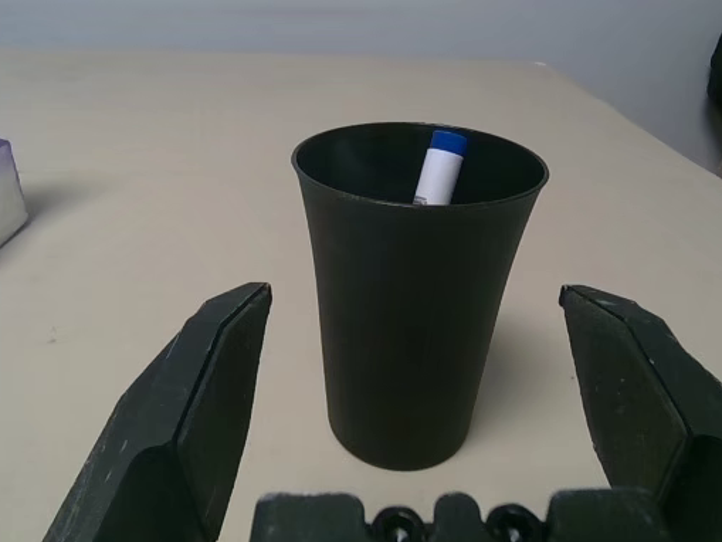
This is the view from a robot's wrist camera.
Depth of the black cup at x=410, y=317 from the viewer? No need to be exact.
18 cm.
Can you tell how far the spot at pixel x=155, y=500 is from the camera? No need to be exact.
8 cm.
I'm checking: the white marker pen at x=439, y=169 further than 9 cm from the camera? (yes/no)
Yes.
Which one is deeper in the image, the spot at pixel x=345, y=383 or the spot at pixel x=10, y=291?
The spot at pixel x=10, y=291.
Is the spot at pixel x=214, y=311 more in the foreground than the spot at pixel x=485, y=422? (yes/no)
Yes.
Need the farther of the spot at pixel x=678, y=234 and the spot at pixel x=691, y=539 from the camera.
The spot at pixel x=678, y=234.
need distance the spot at pixel x=345, y=383 to the black cup at x=410, y=317
No need to be exact.
5 cm.
